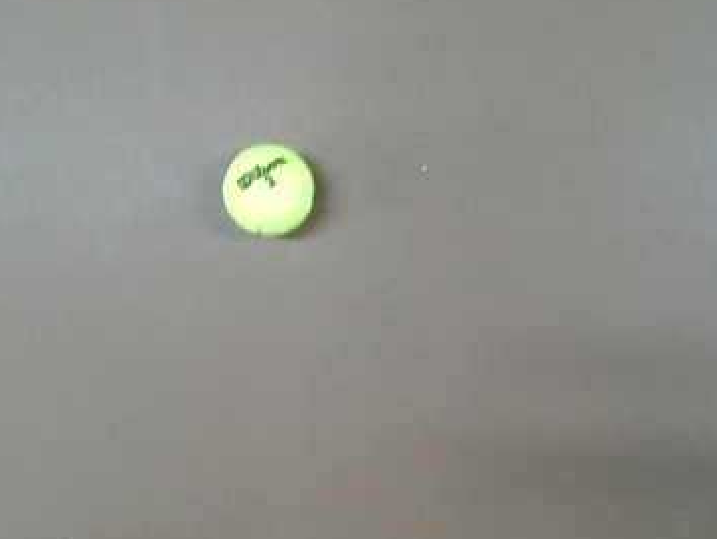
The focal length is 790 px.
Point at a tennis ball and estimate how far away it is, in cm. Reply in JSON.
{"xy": [270, 187], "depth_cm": 57.3}
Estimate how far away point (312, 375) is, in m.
0.644
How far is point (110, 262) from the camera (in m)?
0.644
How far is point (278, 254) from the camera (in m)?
0.637
